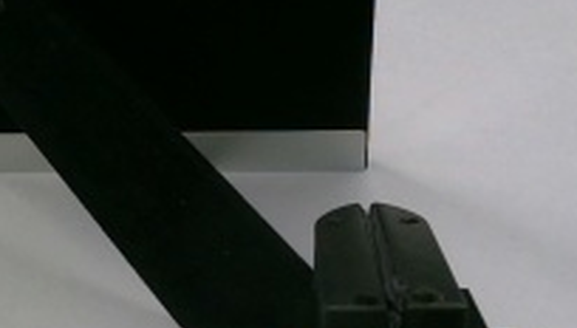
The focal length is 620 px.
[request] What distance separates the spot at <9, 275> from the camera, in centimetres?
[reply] Depth: 21.4 cm.
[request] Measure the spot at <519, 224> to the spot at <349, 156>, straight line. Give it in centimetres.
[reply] Close to 6.5 cm.
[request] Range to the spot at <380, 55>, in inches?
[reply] Approximately 11.1 in.
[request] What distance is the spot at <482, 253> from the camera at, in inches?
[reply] About 8.1 in.
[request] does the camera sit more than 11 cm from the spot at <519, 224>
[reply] yes
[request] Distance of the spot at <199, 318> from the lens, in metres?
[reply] About 0.185 m.
